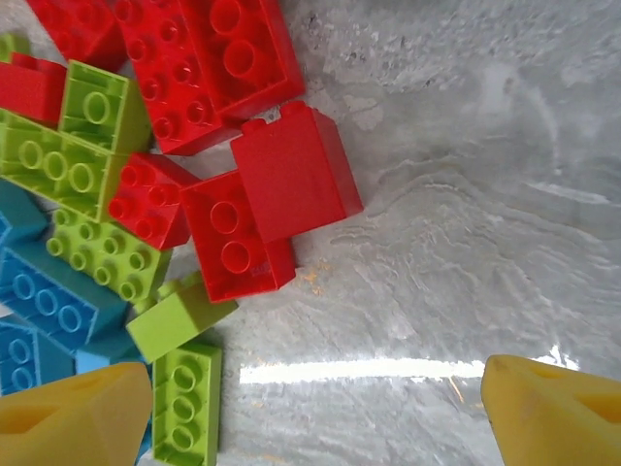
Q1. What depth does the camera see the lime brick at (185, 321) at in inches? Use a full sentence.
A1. The lime brick at (185, 321) is at a depth of 5.8 in.

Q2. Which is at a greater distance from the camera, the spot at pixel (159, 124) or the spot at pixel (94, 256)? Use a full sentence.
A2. Between the spot at pixel (159, 124) and the spot at pixel (94, 256), the one lying at greater depth is the spot at pixel (94, 256).

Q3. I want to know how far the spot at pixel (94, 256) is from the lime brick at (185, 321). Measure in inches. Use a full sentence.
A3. From the spot at pixel (94, 256) to the lime brick at (185, 321) it is 2.9 in.

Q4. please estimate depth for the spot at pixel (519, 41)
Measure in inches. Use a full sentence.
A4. From the look of it, the spot at pixel (519, 41) is 5.0 in from the camera.

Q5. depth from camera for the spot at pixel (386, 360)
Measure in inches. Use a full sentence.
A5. The picture puts the spot at pixel (386, 360) at a depth of 6.2 in.

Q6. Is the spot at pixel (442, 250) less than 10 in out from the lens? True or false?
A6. true

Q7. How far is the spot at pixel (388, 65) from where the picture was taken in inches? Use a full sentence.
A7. The spot at pixel (388, 65) has a depth from the camera of 5.6 in.

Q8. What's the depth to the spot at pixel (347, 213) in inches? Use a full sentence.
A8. Along the camera's viewing axis, the spot at pixel (347, 213) is 5.1 in out.

